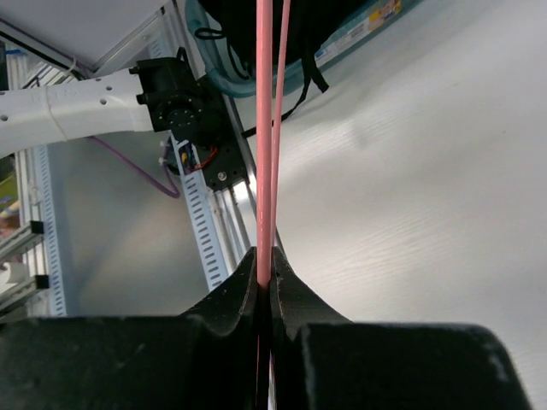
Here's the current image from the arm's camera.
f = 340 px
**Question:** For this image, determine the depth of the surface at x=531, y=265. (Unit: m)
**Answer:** 0.330

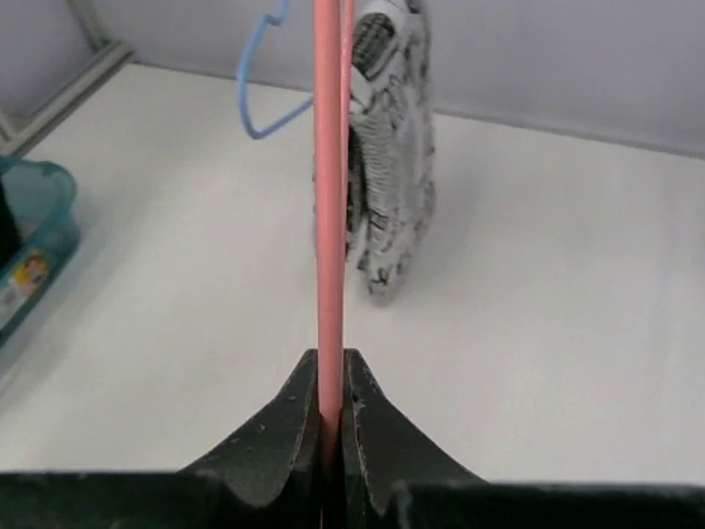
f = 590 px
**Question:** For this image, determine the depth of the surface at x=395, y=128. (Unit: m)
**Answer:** 0.478

